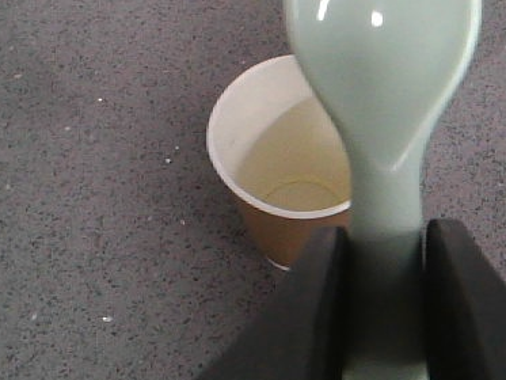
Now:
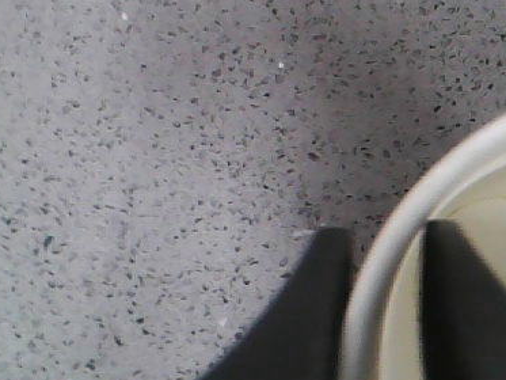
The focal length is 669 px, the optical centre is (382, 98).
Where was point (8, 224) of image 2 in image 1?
[33, 244]
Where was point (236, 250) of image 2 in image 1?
[161, 237]
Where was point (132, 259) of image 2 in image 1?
[104, 250]
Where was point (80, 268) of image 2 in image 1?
[75, 259]
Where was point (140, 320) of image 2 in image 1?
[111, 279]
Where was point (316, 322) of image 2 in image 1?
on the gripper
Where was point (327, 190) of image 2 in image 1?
[207, 201]
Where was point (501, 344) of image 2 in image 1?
on the gripper
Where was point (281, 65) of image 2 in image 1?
[177, 147]
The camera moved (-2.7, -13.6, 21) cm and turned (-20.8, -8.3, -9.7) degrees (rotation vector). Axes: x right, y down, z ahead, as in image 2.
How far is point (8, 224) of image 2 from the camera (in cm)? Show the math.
Match in image 1: (33, 244)
Lens distortion: small
Corrected for the turn = (33, 244) rotated by (20.8, 8.3, 9.7) degrees = (150, -52)
Parallax in y = -52 - 224 = -276 px
Pixels from centre = -52 - 98 = -150 px
Depth = (focal length * move down - pixels from centre * move ahead) / parallax = (669 * (-13.6) - (-150) * 21) / (-276) = (-9098.4 - (-3150)) / (-276) = -5948.4 / (-276) = 21.6 cm
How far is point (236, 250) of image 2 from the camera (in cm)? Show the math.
Match in image 1: (161, 237)
Lens distortion: small
Corrected for the turn = (161, 237) rotated by (20.8, 8.3, 9.7) degrees = (266, -38)
Parallax in y = -38 - 250 = -288 px
Pixels from centre = -38 - 98 = -136 px
Depth = (focal length * move down - pixels from centre * move ahead) / parallax = (669 * (-13.6) - (-136) * 21) / (-288) = (-9098.4 - (-2856)) / (-288) = -6242.4 / (-288) = 21.7 cm
